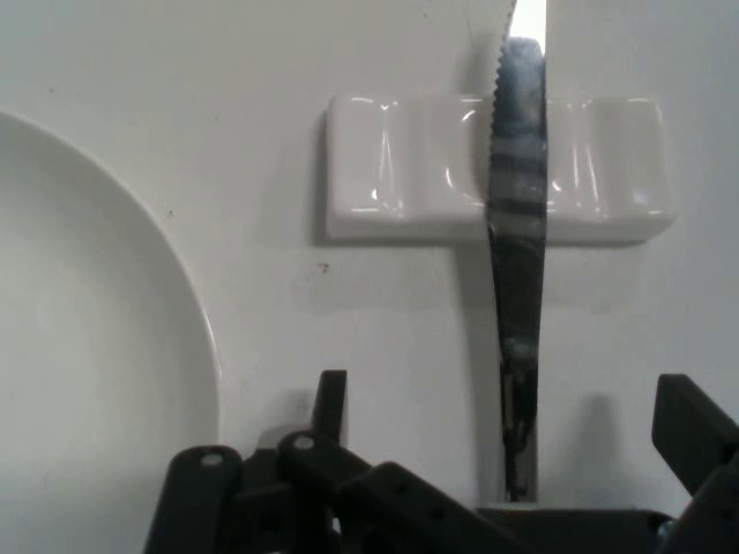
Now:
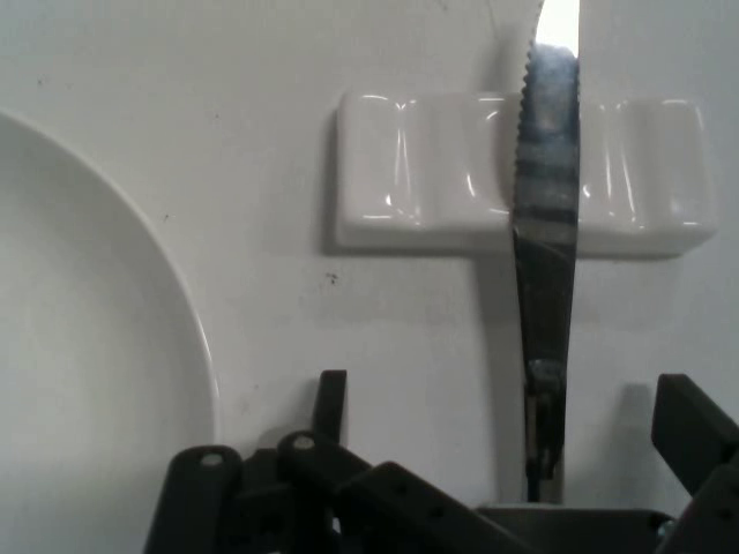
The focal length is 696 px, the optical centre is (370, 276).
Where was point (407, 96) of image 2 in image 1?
[390, 98]
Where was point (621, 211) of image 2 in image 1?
[587, 202]
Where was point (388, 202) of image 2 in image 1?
[374, 196]
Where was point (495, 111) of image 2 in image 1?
[472, 111]
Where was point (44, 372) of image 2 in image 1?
[59, 356]
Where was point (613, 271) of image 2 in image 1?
[582, 258]
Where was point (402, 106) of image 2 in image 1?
[386, 107]
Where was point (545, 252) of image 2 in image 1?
[518, 240]
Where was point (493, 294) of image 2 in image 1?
[472, 280]
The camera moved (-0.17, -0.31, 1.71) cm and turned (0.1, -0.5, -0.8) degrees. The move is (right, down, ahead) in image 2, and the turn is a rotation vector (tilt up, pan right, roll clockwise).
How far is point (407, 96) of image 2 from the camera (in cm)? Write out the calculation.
Match in image 1: (390, 98)
Lens distortion: small
Corrected for the turn = (390, 98) rotated by (-0.1, 0.5, 0.8) degrees = (399, 100)
Shift in x = 399 - 407 = -8 px, too small to triangulate
Depth ≈ 20.0 cm
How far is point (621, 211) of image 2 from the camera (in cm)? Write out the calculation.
Match in image 1: (587, 202)
Lens distortion: small
Corrected for the turn = (587, 202) rotated by (-0.1, 0.5, 0.8) degrees = (595, 206)
Shift in x = 595 - 621 = -26 px
Pixels from centre = 595 - 370 = 225 px
Depth = (focal length * move right - pixels from centre * move ahead) / shift = (696 * (-0.17) - 225 * 1.71) / (-26) = (-118.32 - 384.75) / (-26) = -503.07 / (-26) = 19.3 cm
